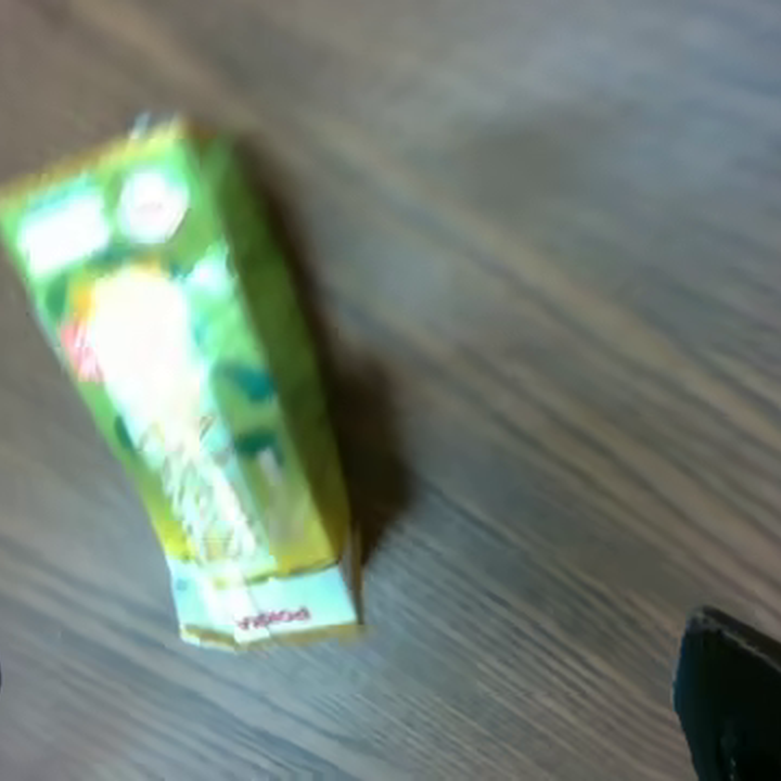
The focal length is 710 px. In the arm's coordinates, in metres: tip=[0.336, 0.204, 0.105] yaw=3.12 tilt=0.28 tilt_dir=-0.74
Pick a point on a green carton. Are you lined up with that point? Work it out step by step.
Green carton: pixel (189, 413)
Going straight down, the gripper lands at: (417, 417)
Error right in the image ≈ -0.049 m
Error up in the image ≈ 0.011 m
Image right, in the arm's axes = (cos(yaw), sin(yaw)) = (cos(3.12), sin(3.12)) = (-1.000, 0.022)
Image up, in the arm's axes = (-sin(yaw), cos(yaw)) = (-0.022, -1.000)
Move = error right · image right + error up · image up = -0.049 · (-1.000, 0.022) + 0.011 · (-0.022, -1.000) = (0.049, -0.012) m
Goal = tip + move = (0.336, 0.204) + (0.049, -0.012) = (0.385, 0.192) m
Length of the move = √(0.049² + (-0.012)²) = 0.050 m
Lined up (within 0.02 m)? 0.050 ≥ 0.02, so no
